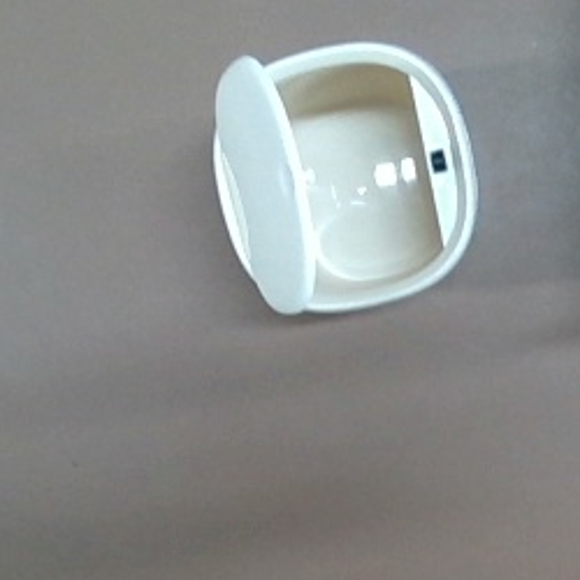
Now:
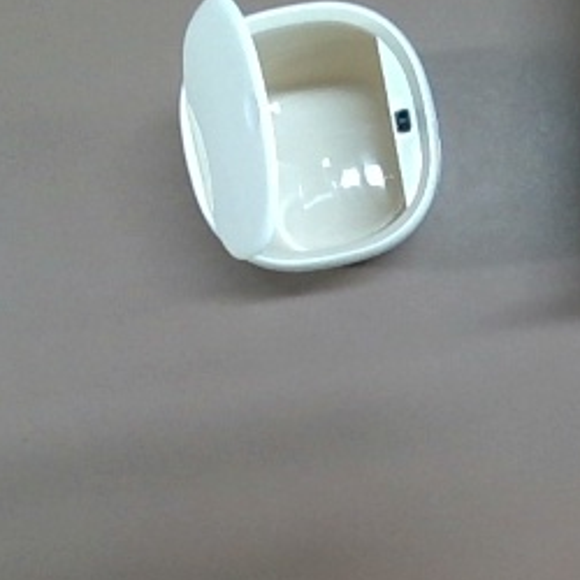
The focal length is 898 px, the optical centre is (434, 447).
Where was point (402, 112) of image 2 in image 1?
[437, 153]
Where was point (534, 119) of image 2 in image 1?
[572, 134]
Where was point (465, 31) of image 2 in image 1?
[499, 45]
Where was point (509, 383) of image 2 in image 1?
[549, 401]
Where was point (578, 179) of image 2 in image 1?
out of view
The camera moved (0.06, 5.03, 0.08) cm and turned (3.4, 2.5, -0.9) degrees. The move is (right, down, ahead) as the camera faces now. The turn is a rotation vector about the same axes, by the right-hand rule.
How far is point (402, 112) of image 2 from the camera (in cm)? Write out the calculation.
In image 1: (437, 153)
Lens distortion: small
Corrected for the turn = (437, 153) rotated by (-3.4, -2.5, 0.9) degrees = (402, 211)
Parallax in y = 211 - 112 = 99 px
Pixels from centre = 211 - 447 = -236 px
Depth = (focal length * move down - pixels from centre * move ahead) / parallax = (898 * 5.03 - (-236) * 0.08) / 99 = (4516.94 - (-18.88)) / 99 = 4535.82 / 99 = 45.8 cm
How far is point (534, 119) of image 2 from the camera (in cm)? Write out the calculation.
In image 1: (572, 134)
Lens distortion: small
Corrected for the turn = (572, 134) rotated by (-3.4, -2.5, 0.9) degrees = (534, 196)
Parallax in y = 196 - 119 = 77 px
Pixels from centre = 196 - 447 = -251 px
Depth = (focal length * move down - pixels from centre * move ahead) / parallax = (898 * 5.03 - (-251) * 0.08) / 77 = (4516.94 - (-20.08)) / 77 = 4537.02 / 77 = 58.9 cm
